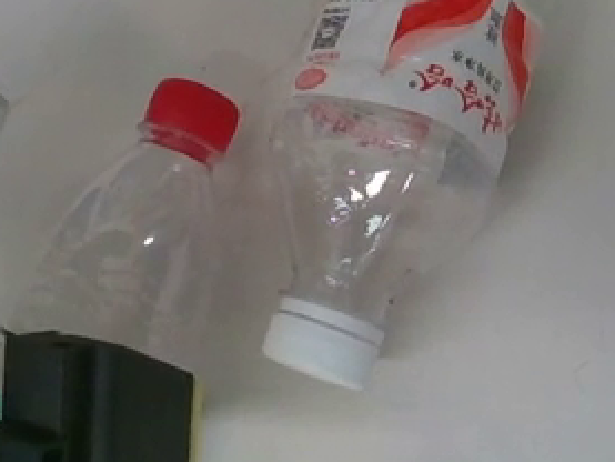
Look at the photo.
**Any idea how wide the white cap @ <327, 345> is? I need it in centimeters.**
The breadth of the white cap @ <327, 345> is about 1.9 cm.

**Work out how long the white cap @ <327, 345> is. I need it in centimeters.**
At full length, the white cap @ <327, 345> measures close to 2.9 cm.

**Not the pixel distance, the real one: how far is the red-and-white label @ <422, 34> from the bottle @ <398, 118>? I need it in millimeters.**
The red-and-white label @ <422, 34> and the bottle @ <398, 118> are 25 mm apart.

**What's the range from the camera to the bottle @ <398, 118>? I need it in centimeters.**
The camera is separated from the bottle @ <398, 118> by 23.1 cm.

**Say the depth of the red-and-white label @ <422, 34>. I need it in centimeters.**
Measured from the camera, the red-and-white label @ <422, 34> is 23.6 cm away.

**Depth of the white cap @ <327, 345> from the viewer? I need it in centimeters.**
The white cap @ <327, 345> lies at roughly 23.9 cm from the camera.

